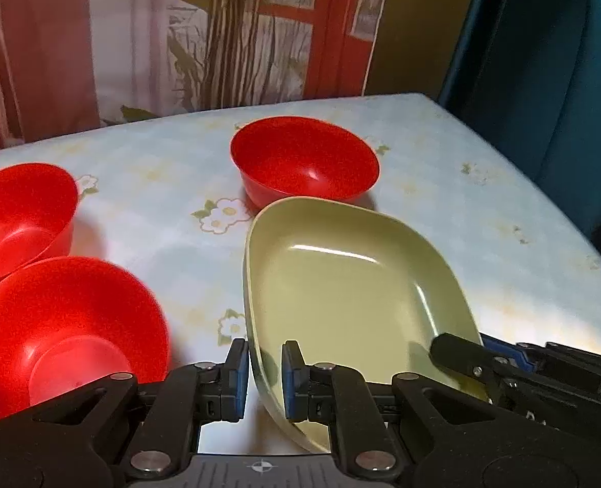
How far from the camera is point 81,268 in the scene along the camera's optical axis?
17.5 cm

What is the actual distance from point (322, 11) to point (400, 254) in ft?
1.137

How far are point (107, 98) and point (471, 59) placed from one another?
1.845 feet

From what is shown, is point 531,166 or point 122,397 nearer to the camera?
point 122,397

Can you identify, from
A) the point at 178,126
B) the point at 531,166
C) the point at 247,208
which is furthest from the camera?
the point at 531,166

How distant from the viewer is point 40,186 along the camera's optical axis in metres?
0.224

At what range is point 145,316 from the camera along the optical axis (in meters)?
0.170

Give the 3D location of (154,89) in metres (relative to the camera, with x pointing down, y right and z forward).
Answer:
(-0.189, -0.173, 0.409)

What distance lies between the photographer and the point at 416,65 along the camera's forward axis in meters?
0.527

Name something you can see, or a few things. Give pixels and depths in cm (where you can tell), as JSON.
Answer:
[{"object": "dark teal curtain", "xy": [577, 66]}, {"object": "green square plate", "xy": [352, 291], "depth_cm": 20.6}]

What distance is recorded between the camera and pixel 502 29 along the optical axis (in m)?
0.464

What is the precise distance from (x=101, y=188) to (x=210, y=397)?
0.820ft

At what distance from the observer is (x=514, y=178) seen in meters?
0.408

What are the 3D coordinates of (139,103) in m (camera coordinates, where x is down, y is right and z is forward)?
(-0.174, -0.194, 0.412)

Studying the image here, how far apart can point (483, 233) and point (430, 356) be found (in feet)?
0.575

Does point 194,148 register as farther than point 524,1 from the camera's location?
No

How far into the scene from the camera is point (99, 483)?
47mm

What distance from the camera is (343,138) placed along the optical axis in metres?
0.310
